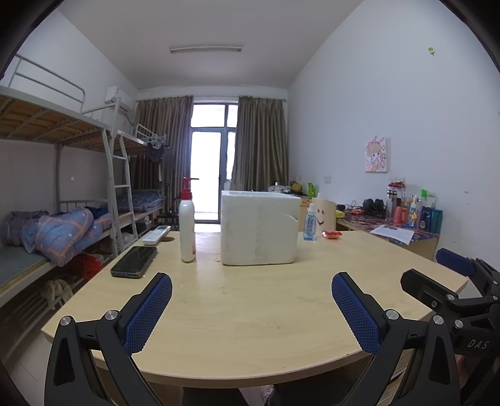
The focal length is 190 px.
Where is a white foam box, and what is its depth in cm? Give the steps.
Location: (259, 223)
Opposite edges: (221, 227), (298, 230)
Size in pixels = √((298 − 221)² + (230 − 227)²) = 77 px
True size ≈ 17.5 cm
Distance from the camera = focal length × true size / size in pixels = 190 × 17.5 / 77 = 43.2 cm
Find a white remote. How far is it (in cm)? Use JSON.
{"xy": [152, 239], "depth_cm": 52.8}
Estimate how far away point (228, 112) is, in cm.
368.4
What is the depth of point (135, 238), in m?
1.891
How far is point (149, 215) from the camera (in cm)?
301.3
